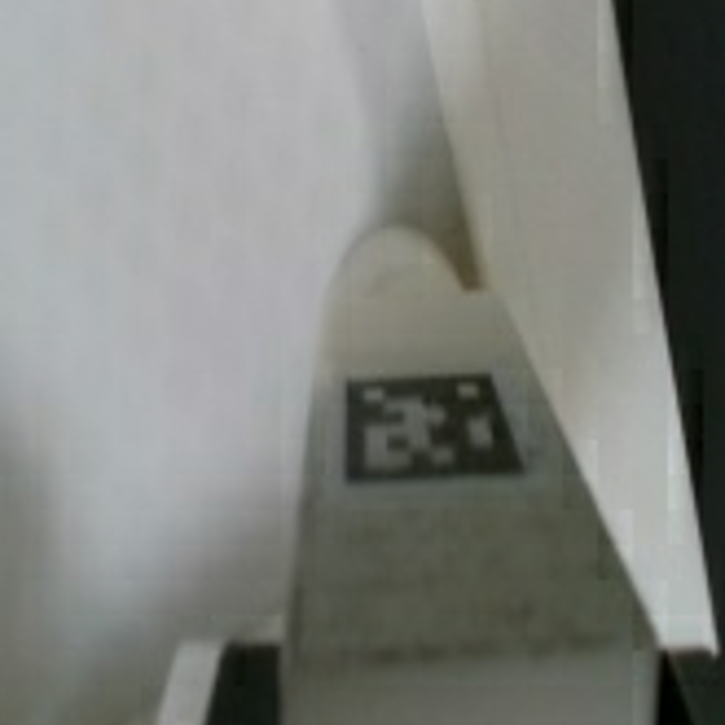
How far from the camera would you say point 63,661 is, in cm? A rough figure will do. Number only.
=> 16
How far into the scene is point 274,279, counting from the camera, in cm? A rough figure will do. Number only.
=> 14
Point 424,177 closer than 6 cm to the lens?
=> Nope.
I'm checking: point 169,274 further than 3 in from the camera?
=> Yep.
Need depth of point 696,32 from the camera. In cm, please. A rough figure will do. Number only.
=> 14
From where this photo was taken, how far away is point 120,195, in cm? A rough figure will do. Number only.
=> 14
